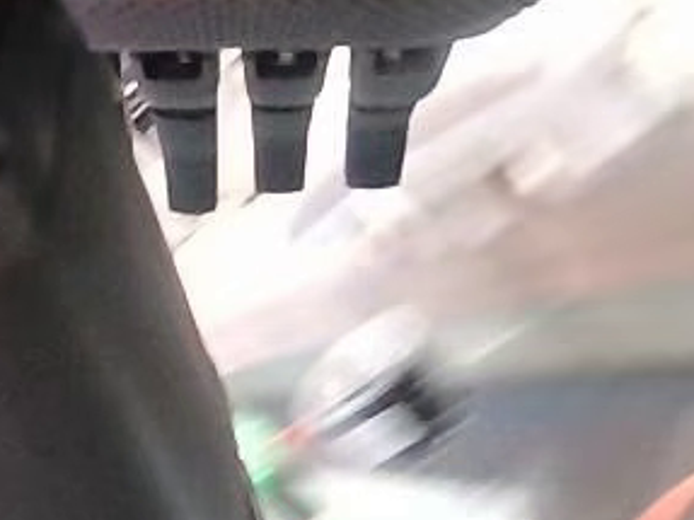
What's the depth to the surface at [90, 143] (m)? 0.062 m from the camera.
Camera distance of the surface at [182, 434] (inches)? I'd estimate 3.1 in.
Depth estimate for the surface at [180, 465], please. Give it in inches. About 3.1 in.
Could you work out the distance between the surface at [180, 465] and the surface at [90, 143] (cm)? Around 3.8 cm, point to point.
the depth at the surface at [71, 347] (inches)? That's 2.4 in.
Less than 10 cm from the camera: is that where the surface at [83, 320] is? Yes
